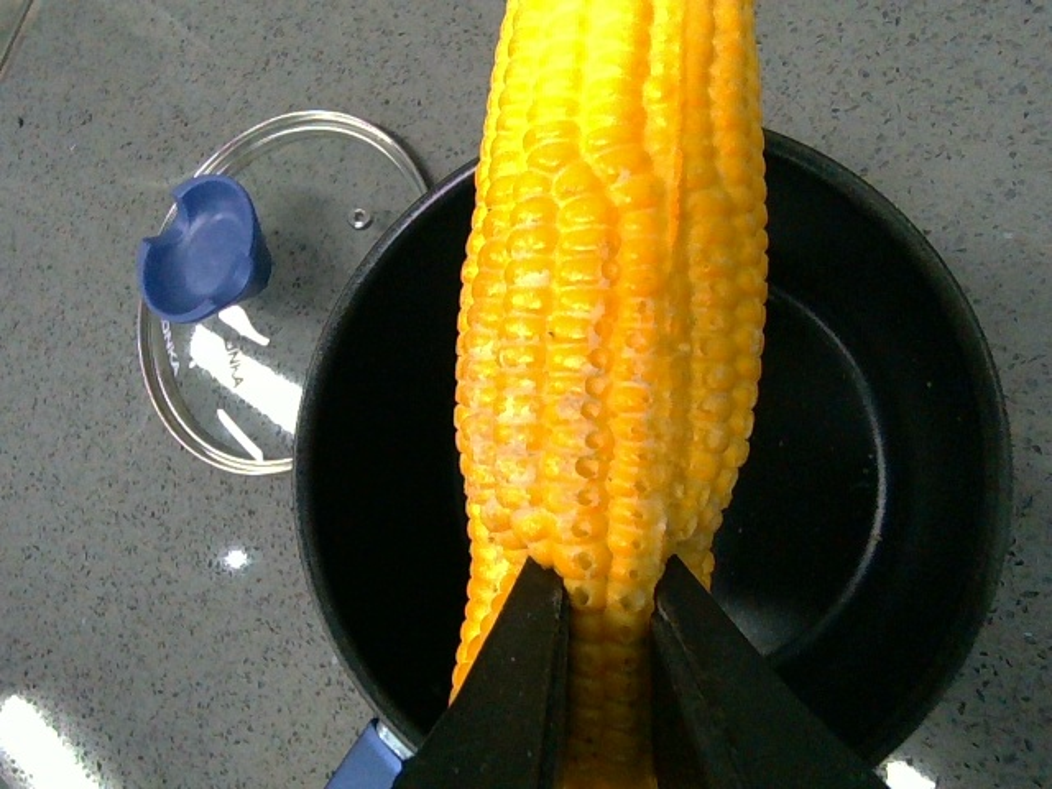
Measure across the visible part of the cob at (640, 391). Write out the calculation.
True span ≈ 4.4 cm
Endpoints: (457, 382), (754, 398)
Span in pixels = √((754 − 457)² + (398 − 382)²) = 297 px
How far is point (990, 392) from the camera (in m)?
0.130
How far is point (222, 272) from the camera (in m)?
0.242
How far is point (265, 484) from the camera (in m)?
0.286
